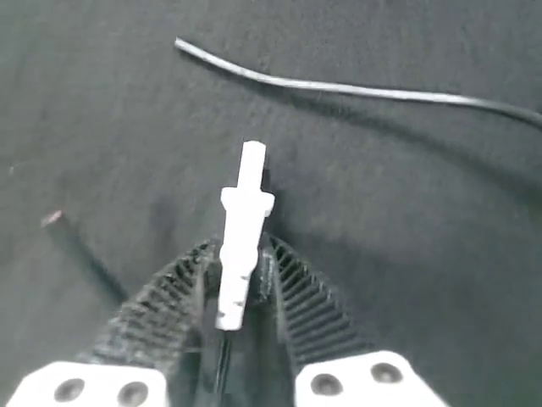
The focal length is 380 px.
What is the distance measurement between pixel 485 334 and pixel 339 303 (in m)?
0.058

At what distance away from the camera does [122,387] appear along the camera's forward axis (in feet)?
0.228

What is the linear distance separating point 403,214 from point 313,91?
51 mm

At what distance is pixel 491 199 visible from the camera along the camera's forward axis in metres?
0.123

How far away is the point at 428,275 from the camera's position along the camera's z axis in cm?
12.2

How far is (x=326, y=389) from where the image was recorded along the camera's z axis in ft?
0.246

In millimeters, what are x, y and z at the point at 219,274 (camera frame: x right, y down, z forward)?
(-14, 23, 116)

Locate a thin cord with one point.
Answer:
(340, 88)

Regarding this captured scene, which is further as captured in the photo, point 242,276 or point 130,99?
point 130,99

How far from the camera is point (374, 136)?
12.8 centimetres

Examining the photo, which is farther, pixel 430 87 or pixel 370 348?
pixel 430 87

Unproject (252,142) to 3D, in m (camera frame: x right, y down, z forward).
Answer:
(-0.004, -0.018, 0.120)

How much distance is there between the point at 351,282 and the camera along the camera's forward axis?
123 millimetres

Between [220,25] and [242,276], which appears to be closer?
[242,276]

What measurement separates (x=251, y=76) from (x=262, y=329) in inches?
3.29

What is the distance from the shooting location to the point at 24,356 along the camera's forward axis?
12.8 cm

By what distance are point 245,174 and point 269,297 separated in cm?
3.7

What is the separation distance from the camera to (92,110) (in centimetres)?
13.5

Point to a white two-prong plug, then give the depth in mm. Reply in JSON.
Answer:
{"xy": [241, 222], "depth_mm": 113}
